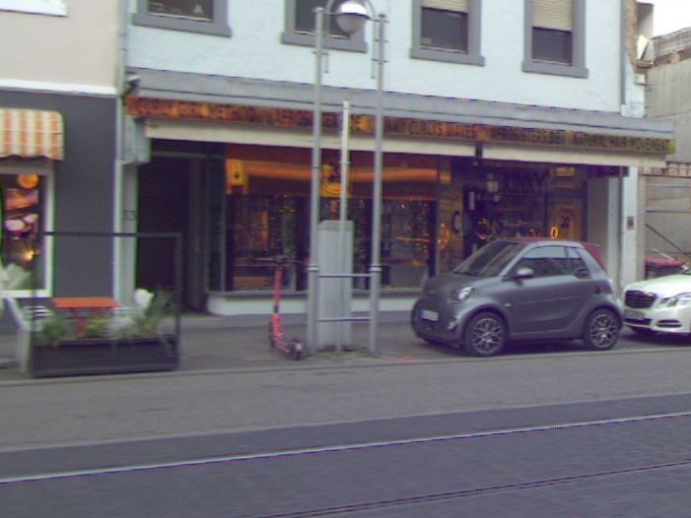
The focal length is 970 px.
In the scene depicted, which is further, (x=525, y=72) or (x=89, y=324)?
(x=525, y=72)

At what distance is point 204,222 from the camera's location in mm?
16382

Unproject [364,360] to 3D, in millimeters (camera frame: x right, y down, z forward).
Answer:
(261, 1160, 11729)

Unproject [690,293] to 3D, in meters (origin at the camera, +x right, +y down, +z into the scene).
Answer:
(5.12, 0.52, 13.83)

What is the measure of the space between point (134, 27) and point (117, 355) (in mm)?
6072

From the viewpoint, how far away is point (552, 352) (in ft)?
41.0

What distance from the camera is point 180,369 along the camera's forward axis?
435 inches

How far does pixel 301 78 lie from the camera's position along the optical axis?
14.6 meters

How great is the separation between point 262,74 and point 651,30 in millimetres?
18687

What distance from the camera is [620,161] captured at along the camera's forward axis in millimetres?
16874

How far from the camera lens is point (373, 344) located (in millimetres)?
12989

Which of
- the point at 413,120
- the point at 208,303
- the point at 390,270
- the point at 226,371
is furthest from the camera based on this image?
the point at 390,270

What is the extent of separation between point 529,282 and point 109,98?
22.5 feet

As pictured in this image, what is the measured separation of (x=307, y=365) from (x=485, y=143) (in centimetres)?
601

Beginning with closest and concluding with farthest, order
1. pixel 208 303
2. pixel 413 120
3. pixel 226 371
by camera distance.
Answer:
pixel 226 371
pixel 413 120
pixel 208 303

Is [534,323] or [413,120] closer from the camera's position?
[534,323]

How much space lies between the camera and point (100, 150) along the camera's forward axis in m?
15.4

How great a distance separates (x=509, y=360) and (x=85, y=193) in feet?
23.7

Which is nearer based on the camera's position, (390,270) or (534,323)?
(534,323)

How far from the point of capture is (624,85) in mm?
18527

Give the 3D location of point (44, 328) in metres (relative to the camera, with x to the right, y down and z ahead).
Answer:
(-3.13, 0.70, 11.21)

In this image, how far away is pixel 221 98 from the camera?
46.6 ft

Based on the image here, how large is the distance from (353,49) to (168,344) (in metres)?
7.06
